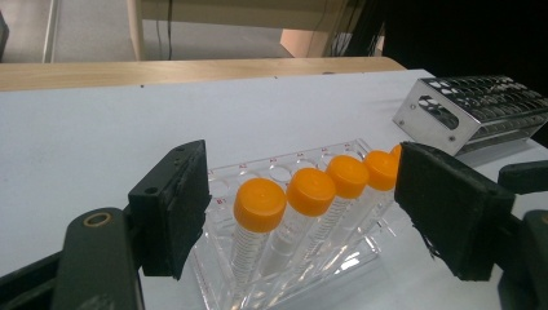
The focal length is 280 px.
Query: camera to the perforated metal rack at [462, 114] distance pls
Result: 0.343 metres.
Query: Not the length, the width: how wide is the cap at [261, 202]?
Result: 0.020 metres.
